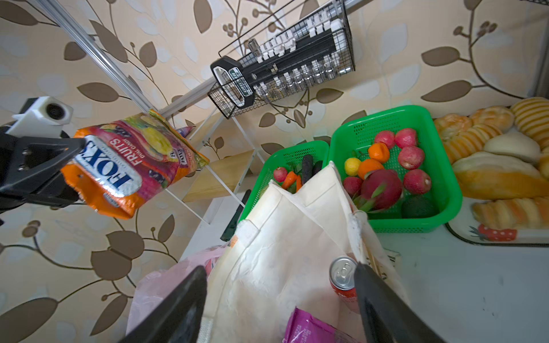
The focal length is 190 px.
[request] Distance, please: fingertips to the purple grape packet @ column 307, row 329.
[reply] The distance separating the purple grape packet @ column 307, row 329 from the fingertips is 0.264 metres.
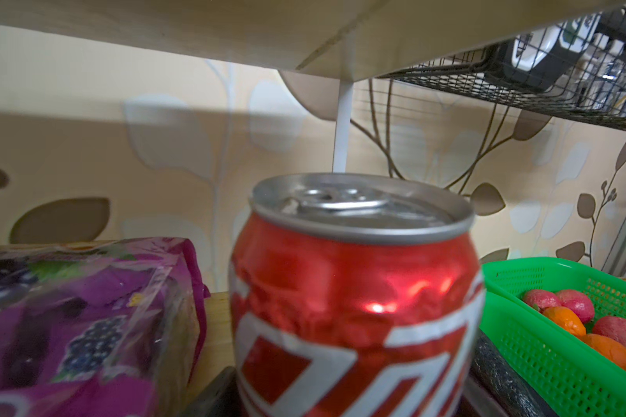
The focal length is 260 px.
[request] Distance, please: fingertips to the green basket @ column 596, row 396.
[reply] The distance separating the green basket @ column 596, row 396 from the fingertips is 0.331 metres.
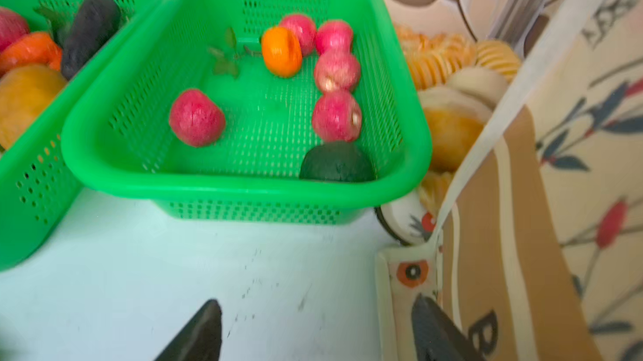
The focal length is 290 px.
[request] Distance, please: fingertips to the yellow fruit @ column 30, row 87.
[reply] The distance separating the yellow fruit @ column 30, row 87 from the fingertips is 0.301 metres.
